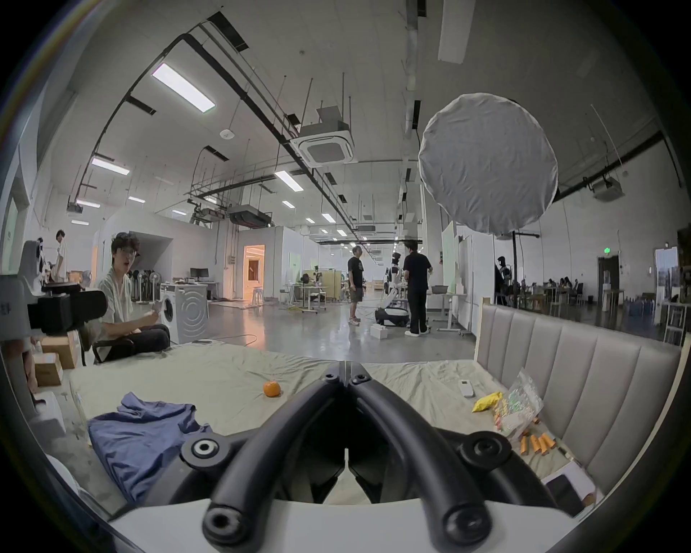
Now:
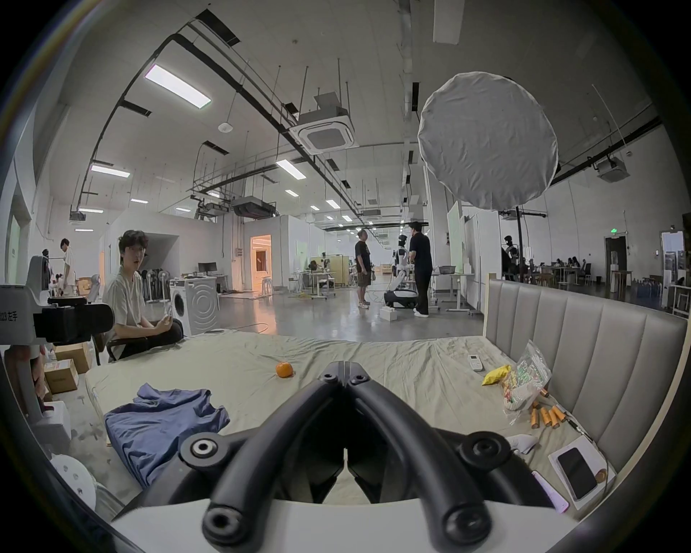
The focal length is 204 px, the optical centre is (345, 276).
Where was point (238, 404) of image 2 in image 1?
[223, 422]
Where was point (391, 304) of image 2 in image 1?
[382, 321]
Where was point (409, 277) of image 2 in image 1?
[401, 294]
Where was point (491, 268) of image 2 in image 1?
[485, 291]
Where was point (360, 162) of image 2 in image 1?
[357, 177]
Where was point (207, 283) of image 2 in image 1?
[198, 290]
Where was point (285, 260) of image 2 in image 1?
[277, 271]
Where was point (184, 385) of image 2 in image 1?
[168, 398]
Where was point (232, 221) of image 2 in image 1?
[227, 228]
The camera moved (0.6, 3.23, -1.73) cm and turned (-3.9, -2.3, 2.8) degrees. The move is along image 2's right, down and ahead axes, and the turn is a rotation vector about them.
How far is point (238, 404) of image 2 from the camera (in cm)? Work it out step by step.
Same point in image 1: (223, 422)
Lens distortion: too large to triangulate
Depth ≈ 55.7 cm
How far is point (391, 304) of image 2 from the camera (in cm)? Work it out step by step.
Same point in image 1: (382, 321)
Lens distortion: small
With the camera's turn undone = (382, 321) rotated by (3.9, 2.3, -2.8) degrees = (392, 305)
Shift in x = 392 - 391 = 1 px, too small to triangulate
Depth ≈ 415.5 cm
